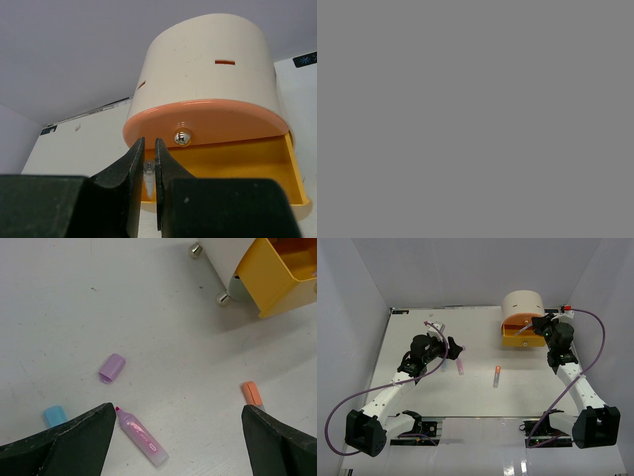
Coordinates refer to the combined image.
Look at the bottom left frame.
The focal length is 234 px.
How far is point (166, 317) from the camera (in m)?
0.421
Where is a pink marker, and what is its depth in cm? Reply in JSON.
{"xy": [141, 437], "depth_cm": 32.5}
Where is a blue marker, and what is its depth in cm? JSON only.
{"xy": [54, 414], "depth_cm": 29.8}
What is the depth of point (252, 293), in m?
0.353
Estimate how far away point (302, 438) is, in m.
0.089
